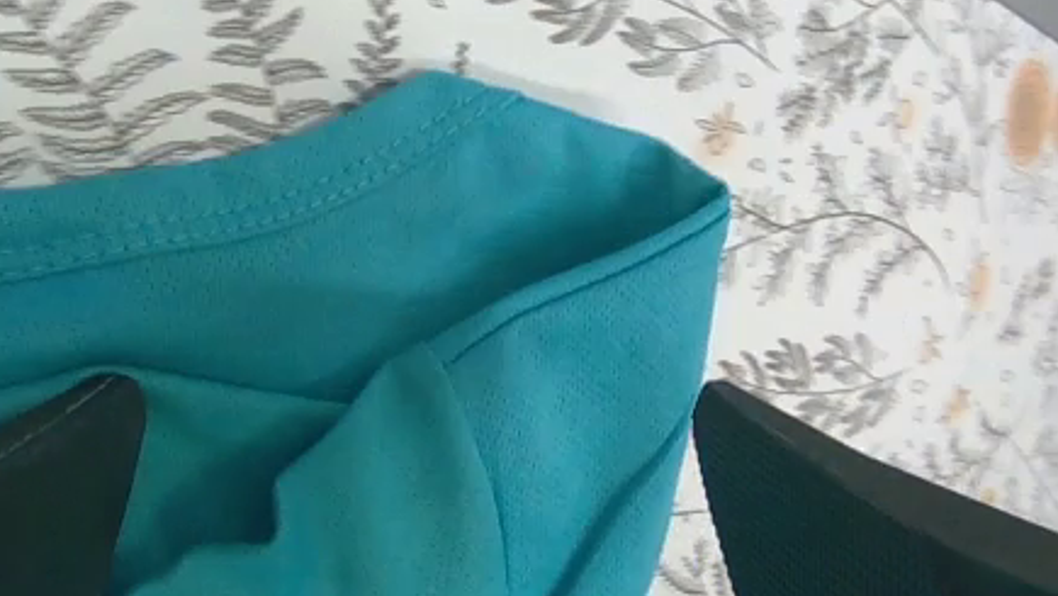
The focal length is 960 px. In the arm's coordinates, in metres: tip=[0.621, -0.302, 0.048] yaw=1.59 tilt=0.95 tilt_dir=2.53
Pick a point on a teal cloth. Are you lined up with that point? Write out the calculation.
Teal cloth: pixel (412, 327)
Spot straight below the gripper: (316, 364)
Offset right in the picture ~ 0.020 m
Offset up in the picture ~ 0.005 m
Picture right, in the arm's axes = (cos(yaw), sin(yaw)) = (cos(1.59), sin(1.59)) = (-0.019, 1.000)
Picture up, in the arm's axes = (-sin(yaw), cos(yaw)) = (-1.000, -0.019)
Move = offset right * picture right + offset up * picture up = 0.020 * (-0.019, 1.000) + 0.005 * (-1.000, -0.019) = (-0.005, 0.020) m
New position = tip + move = (0.621, -0.302) + (-0.005, 0.020) = (0.616, -0.282) m
Distance to move = sqrt((-0.005)**2 + 0.020**2) = 0.021 m
Lined up (within 0.02 m)? 0.021 >= 0.02, so no
